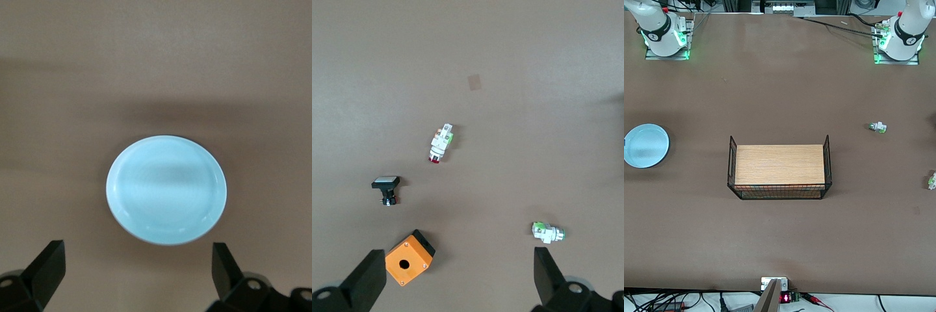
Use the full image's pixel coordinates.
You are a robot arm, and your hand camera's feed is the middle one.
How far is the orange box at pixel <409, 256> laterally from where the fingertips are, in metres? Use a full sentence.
I need to move sideways to line up with the orange box at pixel <409, 256>, and the move is 0.127 metres to the left.

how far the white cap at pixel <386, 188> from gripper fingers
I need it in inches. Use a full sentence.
The white cap at pixel <386, 188> lies roughly 15.6 inches from the fingertips.

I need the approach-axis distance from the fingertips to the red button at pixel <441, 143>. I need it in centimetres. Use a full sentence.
The remaining forward travel before the fingers are even with the red button at pixel <441, 143> is 34.0 centimetres.

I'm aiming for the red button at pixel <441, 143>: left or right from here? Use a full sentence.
Relative to my fingers, the red button at pixel <441, 143> is on my left.

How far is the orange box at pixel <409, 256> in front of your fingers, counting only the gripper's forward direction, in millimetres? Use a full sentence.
The forward offset of the orange box at pixel <409, 256> from the gripper's fingertips along the approach axis is 327 millimetres.

